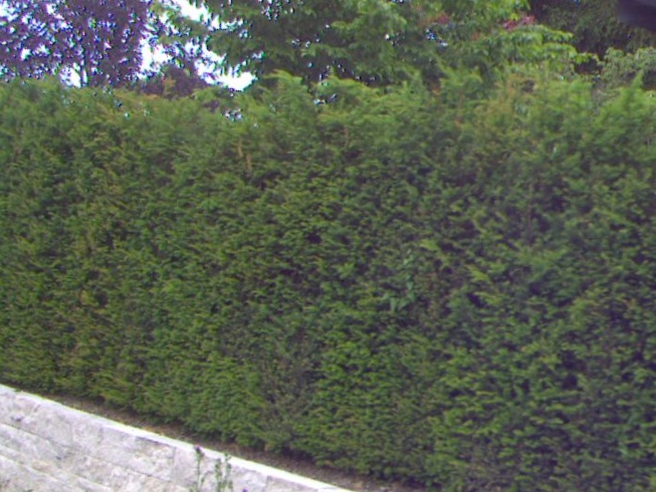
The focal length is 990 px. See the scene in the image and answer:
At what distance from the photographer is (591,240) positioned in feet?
16.1

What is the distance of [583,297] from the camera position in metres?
4.91

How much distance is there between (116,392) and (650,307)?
14.1 feet

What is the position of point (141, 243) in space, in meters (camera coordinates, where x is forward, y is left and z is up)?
(7.74, 1.32, -0.01)

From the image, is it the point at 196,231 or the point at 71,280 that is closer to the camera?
the point at 196,231

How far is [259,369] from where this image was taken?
21.1 feet

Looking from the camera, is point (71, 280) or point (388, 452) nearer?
point (388, 452)

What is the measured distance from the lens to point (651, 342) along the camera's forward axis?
4.56 meters

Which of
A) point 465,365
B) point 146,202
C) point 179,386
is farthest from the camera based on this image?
point 146,202

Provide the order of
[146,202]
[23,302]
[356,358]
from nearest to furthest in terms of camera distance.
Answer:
1. [356,358]
2. [146,202]
3. [23,302]

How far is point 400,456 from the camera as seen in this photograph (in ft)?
18.0

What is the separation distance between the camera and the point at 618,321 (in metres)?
4.82

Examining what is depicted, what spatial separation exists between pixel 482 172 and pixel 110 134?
144 inches

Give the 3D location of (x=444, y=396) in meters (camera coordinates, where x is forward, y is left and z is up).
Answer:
(5.33, -0.62, -0.77)

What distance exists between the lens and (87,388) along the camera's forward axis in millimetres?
7904

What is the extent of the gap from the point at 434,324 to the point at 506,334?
1.71 feet

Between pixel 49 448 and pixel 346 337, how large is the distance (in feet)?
8.96

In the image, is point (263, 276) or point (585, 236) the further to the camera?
point (263, 276)

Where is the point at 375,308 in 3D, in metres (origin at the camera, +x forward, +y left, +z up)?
(5.81, -0.27, -0.34)

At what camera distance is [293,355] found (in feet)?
20.3

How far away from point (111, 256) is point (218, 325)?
1528 mm

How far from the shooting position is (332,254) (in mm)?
6092

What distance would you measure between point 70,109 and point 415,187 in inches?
153
